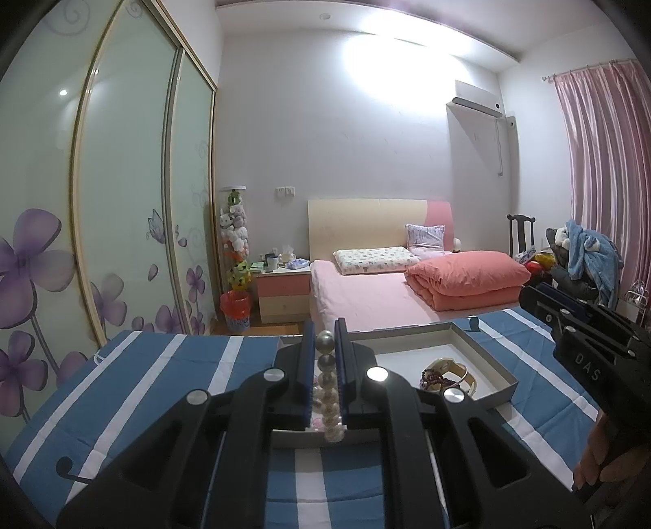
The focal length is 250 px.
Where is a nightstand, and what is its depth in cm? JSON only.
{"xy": [283, 289], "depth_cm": 197.7}
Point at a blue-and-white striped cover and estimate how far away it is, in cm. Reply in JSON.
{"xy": [197, 362], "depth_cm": 36.6}
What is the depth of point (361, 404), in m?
0.07
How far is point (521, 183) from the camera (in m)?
2.23
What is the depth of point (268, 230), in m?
2.21
